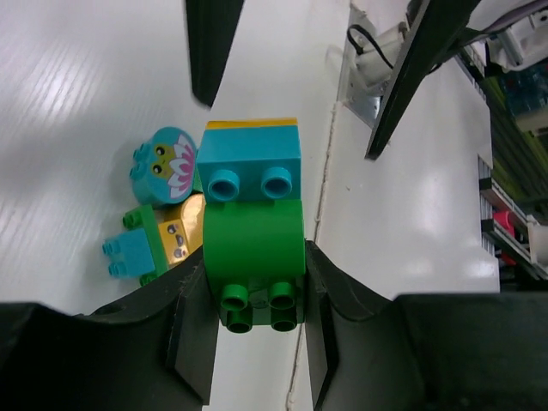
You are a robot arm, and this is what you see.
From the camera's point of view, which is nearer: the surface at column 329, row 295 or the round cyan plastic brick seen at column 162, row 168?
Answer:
surface at column 329, row 295
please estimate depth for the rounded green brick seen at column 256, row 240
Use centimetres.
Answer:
10.8
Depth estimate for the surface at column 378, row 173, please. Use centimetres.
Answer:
50.9
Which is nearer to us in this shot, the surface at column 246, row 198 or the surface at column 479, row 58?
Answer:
surface at column 246, row 198
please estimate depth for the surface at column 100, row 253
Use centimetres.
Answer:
24.8
